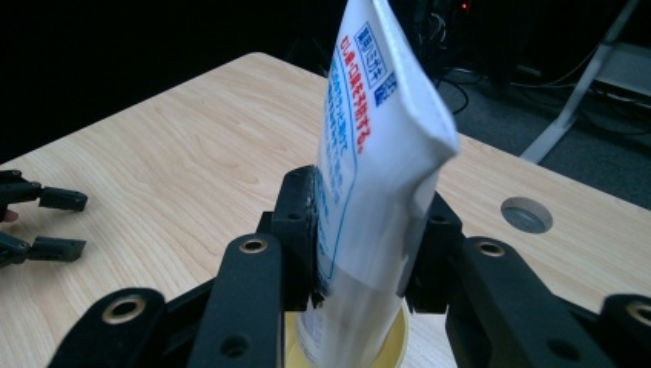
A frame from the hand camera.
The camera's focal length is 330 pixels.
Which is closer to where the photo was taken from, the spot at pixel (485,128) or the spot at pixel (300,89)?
the spot at pixel (300,89)
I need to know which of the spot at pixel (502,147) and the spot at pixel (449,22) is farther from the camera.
the spot at pixel (449,22)
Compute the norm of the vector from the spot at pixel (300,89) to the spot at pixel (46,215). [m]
0.37 m
